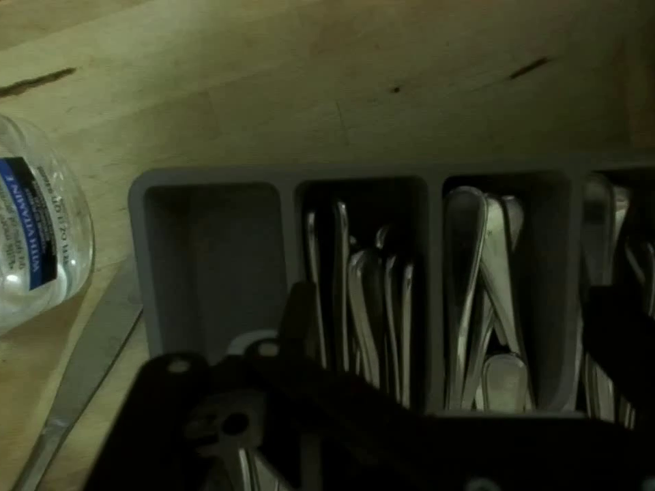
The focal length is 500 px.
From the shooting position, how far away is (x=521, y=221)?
0.252m

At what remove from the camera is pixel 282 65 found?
9.85 inches

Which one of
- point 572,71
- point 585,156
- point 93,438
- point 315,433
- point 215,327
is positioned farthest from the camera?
point 93,438

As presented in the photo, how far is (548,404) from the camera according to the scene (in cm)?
25.0

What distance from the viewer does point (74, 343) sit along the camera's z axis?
0.286 meters

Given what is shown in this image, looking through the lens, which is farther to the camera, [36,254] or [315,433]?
[36,254]

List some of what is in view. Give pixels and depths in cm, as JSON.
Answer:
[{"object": "cutlery tray", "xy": [211, 273], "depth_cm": 26.9}, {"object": "utensil", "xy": [499, 270], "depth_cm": 25.2}]

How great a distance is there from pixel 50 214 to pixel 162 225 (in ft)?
0.157

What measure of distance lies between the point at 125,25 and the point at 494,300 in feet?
0.752

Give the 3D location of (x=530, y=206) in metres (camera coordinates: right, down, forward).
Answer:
(0.102, -0.019, 0.246)

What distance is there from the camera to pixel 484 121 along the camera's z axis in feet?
0.818

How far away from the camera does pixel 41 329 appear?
0.938 ft

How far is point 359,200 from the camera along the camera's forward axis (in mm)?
243

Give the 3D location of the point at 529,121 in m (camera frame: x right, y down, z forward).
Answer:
(0.102, -0.063, 0.248)

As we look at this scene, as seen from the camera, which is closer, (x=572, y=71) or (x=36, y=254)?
(x=36, y=254)

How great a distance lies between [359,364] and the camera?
0.835 ft

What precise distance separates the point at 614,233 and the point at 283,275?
0.563 feet

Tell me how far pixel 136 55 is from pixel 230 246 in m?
0.105
